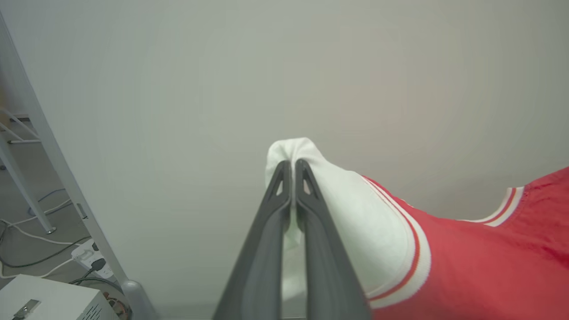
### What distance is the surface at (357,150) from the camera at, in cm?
34.1 centimetres

